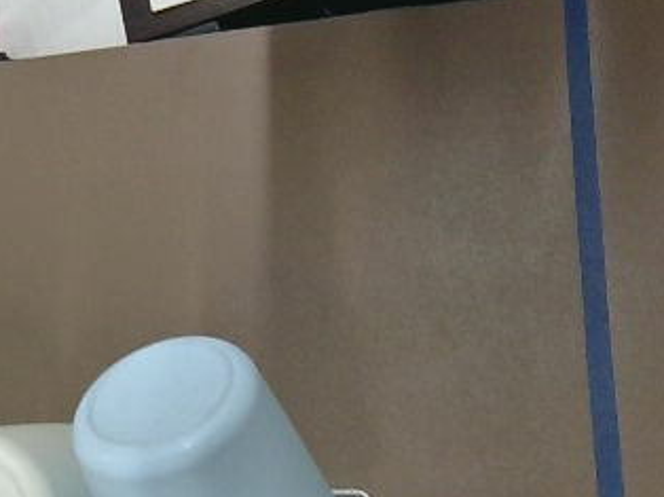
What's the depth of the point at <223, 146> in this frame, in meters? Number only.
0.488
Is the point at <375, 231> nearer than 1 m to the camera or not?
yes
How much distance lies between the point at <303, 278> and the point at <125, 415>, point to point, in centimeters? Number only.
18.5
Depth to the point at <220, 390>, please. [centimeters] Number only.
27.5
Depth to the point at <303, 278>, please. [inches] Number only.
17.8
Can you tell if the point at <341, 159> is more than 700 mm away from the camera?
no
